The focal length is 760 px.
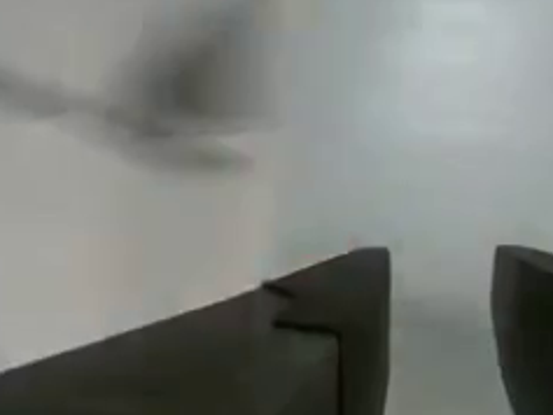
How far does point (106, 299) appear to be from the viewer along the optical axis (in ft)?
1.513

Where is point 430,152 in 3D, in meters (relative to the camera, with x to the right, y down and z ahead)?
(0.061, -0.022, 0.293)

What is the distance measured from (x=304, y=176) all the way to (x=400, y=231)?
4.9cm

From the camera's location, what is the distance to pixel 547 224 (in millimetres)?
294

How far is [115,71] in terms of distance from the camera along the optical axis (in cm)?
34.0

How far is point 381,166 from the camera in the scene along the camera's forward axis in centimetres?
30.9

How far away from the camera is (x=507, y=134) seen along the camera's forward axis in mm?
272

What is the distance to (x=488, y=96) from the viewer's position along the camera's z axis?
0.264 m

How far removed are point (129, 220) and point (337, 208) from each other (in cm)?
12.4

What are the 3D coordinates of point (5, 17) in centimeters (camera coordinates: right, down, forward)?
(-11.9, -8.5, 34.7)

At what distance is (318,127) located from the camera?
30.9cm

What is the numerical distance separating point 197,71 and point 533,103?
13.8 centimetres

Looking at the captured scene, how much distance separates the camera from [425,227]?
0.323 metres

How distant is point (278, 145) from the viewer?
1.068 ft

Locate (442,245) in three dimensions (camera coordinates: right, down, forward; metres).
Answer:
(0.073, 0.017, 0.325)

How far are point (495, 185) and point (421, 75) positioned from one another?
0.056m
